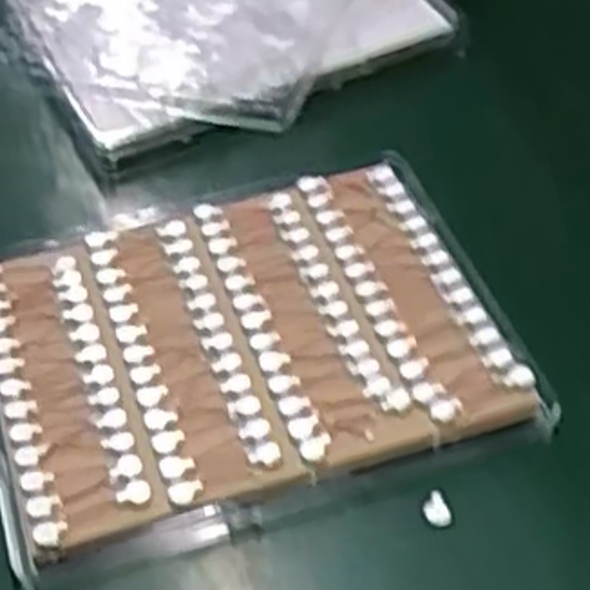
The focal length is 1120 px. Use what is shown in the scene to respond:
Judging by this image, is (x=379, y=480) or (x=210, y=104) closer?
(x=379, y=480)

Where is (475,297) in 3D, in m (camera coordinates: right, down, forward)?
(0.075, 0.001, 0.469)

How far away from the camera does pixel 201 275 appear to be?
1.582ft

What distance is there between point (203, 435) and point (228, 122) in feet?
0.61

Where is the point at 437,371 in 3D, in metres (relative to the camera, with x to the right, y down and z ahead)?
(0.056, 0.030, 0.443)

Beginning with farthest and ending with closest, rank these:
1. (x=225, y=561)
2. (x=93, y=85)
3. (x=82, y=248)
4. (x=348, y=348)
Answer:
(x=93, y=85), (x=82, y=248), (x=348, y=348), (x=225, y=561)

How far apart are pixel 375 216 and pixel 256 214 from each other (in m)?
0.05

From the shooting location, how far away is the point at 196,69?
0.56 m

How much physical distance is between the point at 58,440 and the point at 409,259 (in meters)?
0.17

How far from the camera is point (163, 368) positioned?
0.45 m

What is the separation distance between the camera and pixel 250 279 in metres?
0.48

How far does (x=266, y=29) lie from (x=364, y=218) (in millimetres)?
144

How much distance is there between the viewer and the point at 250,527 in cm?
41.6

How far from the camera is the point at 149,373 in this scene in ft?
1.46

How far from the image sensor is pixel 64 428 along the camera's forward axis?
0.43 metres

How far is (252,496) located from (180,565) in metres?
0.04

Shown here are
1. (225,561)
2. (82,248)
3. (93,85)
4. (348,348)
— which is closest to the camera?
(225,561)

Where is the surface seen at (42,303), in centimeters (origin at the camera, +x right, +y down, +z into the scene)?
(-10.8, 0.4, 47.5)

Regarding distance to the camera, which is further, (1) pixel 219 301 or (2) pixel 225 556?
(1) pixel 219 301

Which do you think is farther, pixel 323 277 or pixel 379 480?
pixel 323 277

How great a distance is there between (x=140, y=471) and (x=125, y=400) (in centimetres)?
3.6

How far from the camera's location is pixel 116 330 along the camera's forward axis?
0.46m

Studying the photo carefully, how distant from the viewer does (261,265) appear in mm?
485
